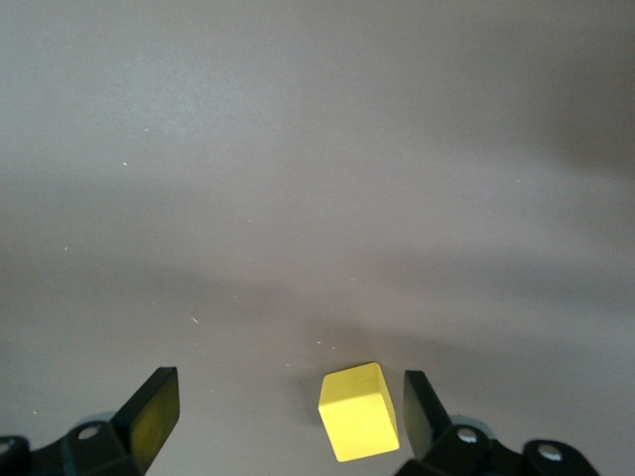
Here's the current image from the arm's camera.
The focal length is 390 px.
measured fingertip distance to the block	5.5 inches
